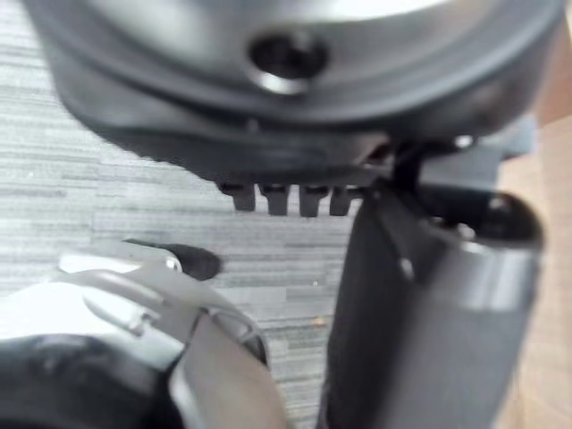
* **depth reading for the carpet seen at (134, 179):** 51 cm.
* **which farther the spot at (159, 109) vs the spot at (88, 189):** The spot at (88, 189).
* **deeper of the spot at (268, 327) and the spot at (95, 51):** The spot at (268, 327).
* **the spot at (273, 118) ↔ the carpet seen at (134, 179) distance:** 56 cm.
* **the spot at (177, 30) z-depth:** 4 cm.
